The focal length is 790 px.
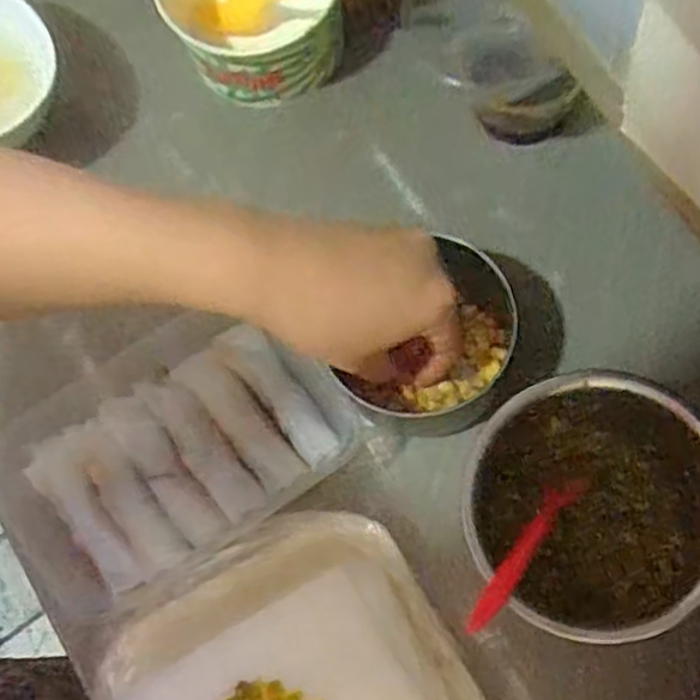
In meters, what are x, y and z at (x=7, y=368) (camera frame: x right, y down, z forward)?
(-0.176, 0.016, 0.458)

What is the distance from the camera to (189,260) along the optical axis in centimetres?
34.0

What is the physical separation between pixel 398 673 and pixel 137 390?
0.676ft

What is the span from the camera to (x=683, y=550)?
34.7 centimetres

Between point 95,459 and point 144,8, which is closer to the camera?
point 95,459

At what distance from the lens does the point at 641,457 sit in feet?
1.189

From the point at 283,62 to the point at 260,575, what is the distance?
0.290m

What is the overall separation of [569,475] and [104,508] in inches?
9.31

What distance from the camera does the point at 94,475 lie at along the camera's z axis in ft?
1.401

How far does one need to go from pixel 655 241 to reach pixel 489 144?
0.112 m

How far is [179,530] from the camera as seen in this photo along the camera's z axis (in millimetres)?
406

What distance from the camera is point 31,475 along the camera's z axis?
1.415 feet

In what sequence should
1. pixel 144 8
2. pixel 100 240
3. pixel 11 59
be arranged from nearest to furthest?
pixel 100 240 < pixel 11 59 < pixel 144 8

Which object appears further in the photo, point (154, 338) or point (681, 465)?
point (154, 338)

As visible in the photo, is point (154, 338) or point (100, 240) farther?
point (154, 338)

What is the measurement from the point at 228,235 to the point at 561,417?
166mm

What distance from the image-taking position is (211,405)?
437 millimetres

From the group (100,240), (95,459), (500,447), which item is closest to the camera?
(100,240)

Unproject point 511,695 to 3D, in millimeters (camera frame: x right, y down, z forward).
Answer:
(79, 172, 361)

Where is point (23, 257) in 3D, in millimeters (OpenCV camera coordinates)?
(-119, -30, 336)

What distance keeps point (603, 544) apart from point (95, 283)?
24.8cm

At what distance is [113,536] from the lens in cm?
41.4

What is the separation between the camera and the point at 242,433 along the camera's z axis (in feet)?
1.412
